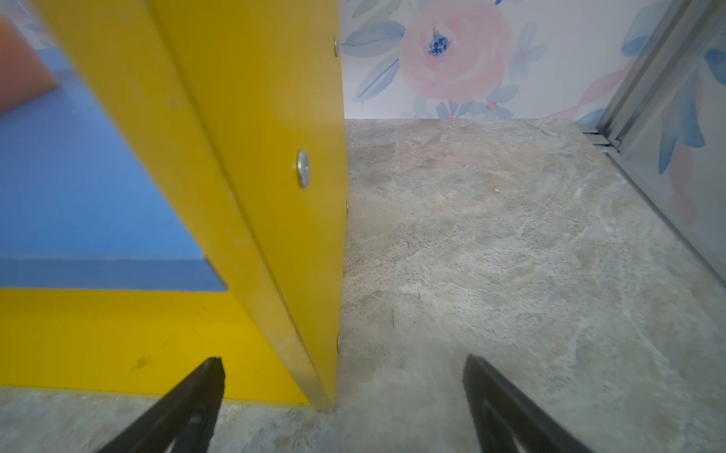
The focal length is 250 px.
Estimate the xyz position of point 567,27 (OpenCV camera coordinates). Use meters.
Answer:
(0.274, -0.228, 0.310)

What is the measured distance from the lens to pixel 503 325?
177 mm

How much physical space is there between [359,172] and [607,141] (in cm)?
34.2

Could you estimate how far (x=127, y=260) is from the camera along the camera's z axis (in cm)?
5.2

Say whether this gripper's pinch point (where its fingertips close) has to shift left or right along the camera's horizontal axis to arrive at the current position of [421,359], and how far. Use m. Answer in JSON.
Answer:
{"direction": "right", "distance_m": 0.052}

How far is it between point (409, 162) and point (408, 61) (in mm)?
157

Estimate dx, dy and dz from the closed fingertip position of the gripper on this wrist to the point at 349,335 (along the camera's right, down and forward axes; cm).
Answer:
(0.5, 2.1, 8.4)

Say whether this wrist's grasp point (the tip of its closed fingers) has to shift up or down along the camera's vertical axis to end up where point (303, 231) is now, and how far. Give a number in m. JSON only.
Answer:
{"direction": "up", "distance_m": 0.049}

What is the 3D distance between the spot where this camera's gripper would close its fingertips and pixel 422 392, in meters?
0.089

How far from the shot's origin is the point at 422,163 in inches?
12.20

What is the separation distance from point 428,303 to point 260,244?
6.78 inches

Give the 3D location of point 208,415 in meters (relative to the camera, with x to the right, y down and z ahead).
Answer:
(-0.041, 0.053, 0.077)

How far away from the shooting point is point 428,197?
0.269m

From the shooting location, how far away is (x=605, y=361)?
16.0 centimetres

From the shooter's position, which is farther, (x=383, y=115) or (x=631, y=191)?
(x=383, y=115)

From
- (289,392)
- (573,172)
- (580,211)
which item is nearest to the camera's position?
(289,392)

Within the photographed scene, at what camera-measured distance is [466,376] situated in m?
0.097

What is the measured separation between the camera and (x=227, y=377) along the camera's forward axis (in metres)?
0.159

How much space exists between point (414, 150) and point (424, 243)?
147mm

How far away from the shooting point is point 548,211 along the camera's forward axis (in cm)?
24.3

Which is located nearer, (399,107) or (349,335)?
(349,335)

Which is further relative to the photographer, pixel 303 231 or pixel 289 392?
pixel 289 392

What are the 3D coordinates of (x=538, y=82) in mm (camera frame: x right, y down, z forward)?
(270, -188, 352)

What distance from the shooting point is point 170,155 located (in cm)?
3.5

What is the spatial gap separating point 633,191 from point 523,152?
0.103m

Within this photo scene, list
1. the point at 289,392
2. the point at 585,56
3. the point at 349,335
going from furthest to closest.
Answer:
the point at 585,56, the point at 349,335, the point at 289,392

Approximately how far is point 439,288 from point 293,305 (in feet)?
0.527
